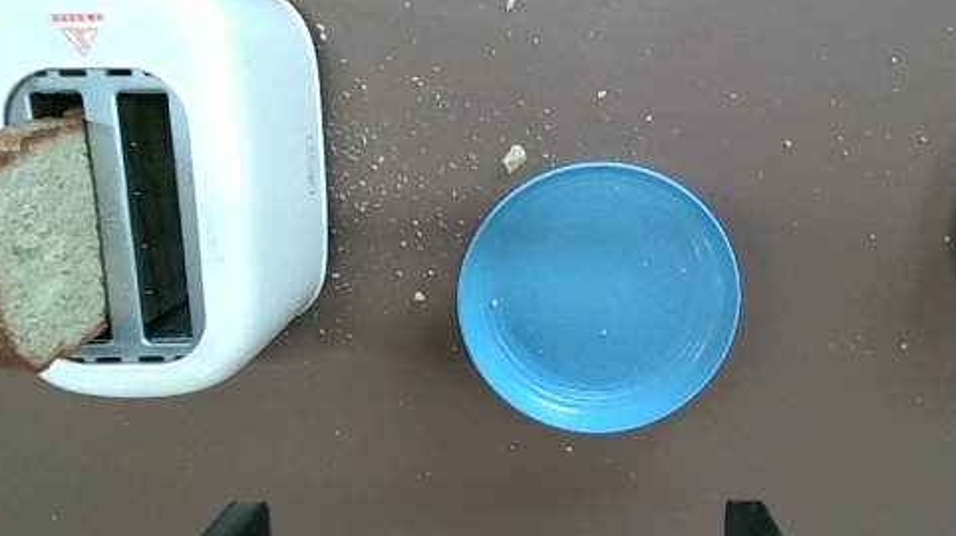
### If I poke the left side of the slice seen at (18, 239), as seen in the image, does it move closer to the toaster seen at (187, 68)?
yes

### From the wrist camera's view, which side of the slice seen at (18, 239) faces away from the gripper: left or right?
left

